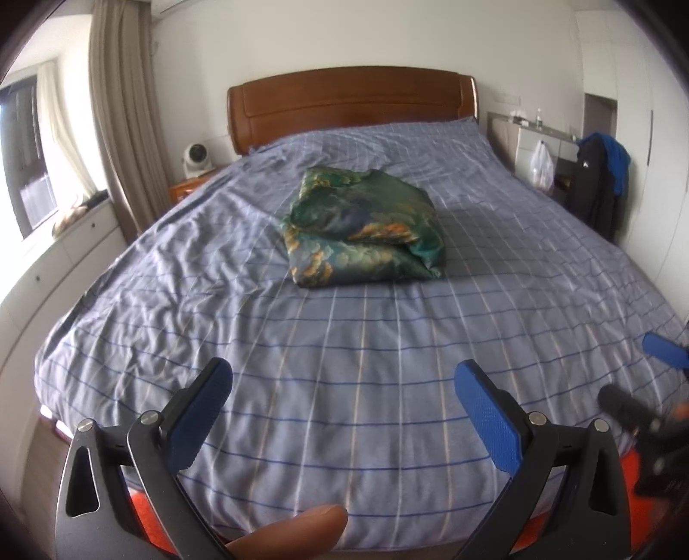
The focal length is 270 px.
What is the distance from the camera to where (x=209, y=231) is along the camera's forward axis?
0.647m

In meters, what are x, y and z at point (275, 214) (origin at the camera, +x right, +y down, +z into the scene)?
(-0.177, -0.192, 0.685)

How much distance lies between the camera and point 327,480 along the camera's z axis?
0.207 m

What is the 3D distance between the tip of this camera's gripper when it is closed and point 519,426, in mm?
90

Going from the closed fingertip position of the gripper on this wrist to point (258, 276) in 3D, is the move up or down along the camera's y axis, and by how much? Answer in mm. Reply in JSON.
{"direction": "up", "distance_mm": 52}

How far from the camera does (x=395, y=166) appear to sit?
1.107 m

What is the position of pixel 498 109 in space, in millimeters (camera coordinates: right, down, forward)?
(1257, -1407, 1502)

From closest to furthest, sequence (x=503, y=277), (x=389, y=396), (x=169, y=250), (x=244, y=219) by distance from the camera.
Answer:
(x=389, y=396) → (x=503, y=277) → (x=169, y=250) → (x=244, y=219)

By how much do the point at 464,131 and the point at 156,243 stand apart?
1825 mm

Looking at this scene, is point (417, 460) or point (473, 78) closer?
point (417, 460)

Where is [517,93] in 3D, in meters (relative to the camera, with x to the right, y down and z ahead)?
(1.437, -1.570, 1.380)

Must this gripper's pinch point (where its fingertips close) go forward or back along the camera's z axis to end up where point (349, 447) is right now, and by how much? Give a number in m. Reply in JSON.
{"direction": "forward", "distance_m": 0.106}

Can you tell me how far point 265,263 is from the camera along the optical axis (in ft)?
1.660

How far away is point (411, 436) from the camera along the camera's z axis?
0.238m

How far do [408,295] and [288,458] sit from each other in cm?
29.3

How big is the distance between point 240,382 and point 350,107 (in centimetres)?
180.3

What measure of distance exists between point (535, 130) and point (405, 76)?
97.7 cm

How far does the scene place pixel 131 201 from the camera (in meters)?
1.410

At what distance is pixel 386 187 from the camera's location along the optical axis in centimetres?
48.0

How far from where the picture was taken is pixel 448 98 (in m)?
1.434

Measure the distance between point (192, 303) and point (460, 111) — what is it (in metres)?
2.005

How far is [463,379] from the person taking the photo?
99 mm

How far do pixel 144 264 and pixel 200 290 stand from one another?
28.1cm

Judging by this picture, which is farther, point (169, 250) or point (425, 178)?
point (425, 178)

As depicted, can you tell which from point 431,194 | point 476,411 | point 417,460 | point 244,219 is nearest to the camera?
point 476,411

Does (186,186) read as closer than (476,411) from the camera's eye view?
No

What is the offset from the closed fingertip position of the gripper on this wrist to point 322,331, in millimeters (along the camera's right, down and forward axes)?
(-26, 28, 232)
